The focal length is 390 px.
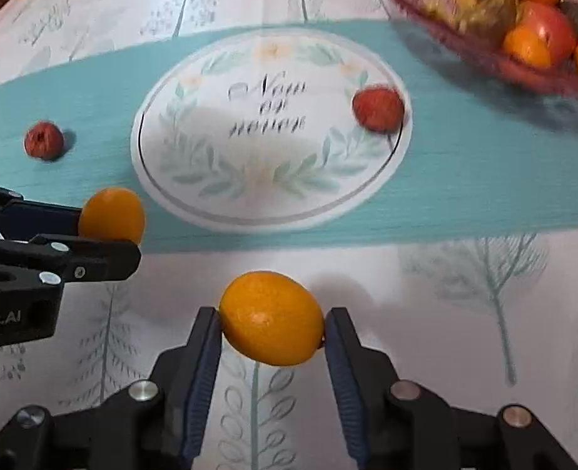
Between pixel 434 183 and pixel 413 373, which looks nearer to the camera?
pixel 413 373

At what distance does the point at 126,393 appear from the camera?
76 millimetres

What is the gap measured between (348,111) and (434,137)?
61 millimetres

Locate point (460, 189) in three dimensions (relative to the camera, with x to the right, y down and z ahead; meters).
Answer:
(0.104, -0.026, 0.214)

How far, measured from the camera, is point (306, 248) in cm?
20.6

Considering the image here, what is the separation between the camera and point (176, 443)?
0.225 feet

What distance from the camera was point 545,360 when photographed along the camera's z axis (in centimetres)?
16.1

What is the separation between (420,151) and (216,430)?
0.20 meters

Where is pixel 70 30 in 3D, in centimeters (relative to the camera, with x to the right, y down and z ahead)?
(-27.0, -25.2, 36.8)

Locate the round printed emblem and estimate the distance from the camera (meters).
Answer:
(271, 144), 0.242 meters

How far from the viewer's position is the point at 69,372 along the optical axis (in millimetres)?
180

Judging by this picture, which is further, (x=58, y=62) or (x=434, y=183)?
(x=58, y=62)

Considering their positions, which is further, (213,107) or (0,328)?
(213,107)

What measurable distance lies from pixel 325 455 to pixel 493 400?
0.09 meters

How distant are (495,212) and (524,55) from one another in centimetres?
10.6

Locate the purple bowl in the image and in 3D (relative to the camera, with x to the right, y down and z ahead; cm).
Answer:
[515, 38], at (15.2, -12.7, 19.6)

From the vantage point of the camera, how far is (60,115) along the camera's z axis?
0.28 metres

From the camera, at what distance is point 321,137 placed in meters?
0.24

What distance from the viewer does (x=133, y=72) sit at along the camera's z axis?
299mm
